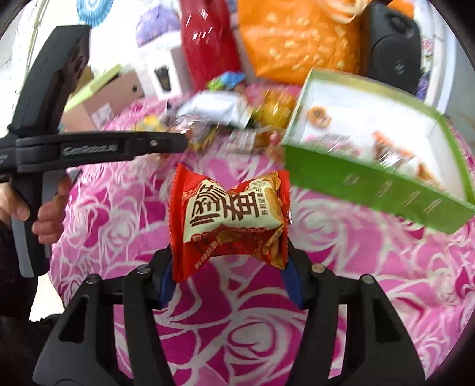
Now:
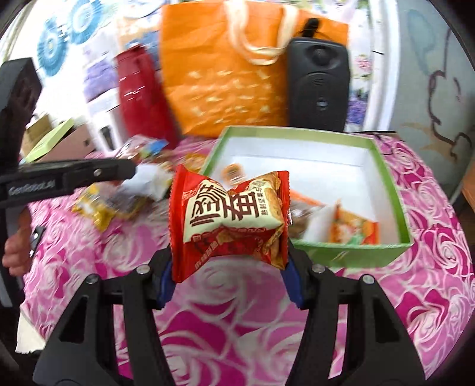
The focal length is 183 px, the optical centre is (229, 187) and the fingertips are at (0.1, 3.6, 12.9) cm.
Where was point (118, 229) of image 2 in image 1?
[180, 162]
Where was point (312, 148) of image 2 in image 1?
[390, 107]
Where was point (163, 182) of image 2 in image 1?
[245, 112]
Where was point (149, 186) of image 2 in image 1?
[232, 111]
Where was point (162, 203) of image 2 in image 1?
[243, 133]
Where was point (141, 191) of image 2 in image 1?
[220, 117]
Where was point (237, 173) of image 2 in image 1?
[321, 115]
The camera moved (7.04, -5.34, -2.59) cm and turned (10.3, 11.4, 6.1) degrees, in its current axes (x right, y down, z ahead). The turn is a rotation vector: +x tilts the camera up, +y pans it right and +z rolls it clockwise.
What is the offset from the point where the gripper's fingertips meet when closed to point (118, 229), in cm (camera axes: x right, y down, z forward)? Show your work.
Same point in image 1: (180, 162)
Lens distortion: too large to triangulate
Estimated depth ≈ 27.1 cm
Right of the camera ≈ -19.3 cm
Down from the camera ≈ 7.3 cm
Offset = (right, down, depth) - fingertips = (-19.3, 7.3, 27.1) - (0.1, 3.6, 12.9) = (-19.4, 3.7, 14.2) cm
Between the fingers? no
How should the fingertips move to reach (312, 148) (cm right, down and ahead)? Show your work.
Same point in image 1: (390, 107)
Lens distortion: too large to triangulate
Estimated depth ≈ 30.6 cm
Right of the camera ≈ 15.3 cm
Down from the camera ≈ -7.0 cm
Offset = (right, down, depth) - fingertips = (15.3, -7.0, 30.6) - (0.1, 3.6, 12.9) = (15.2, -10.6, 17.7) cm
Between the fingers? no
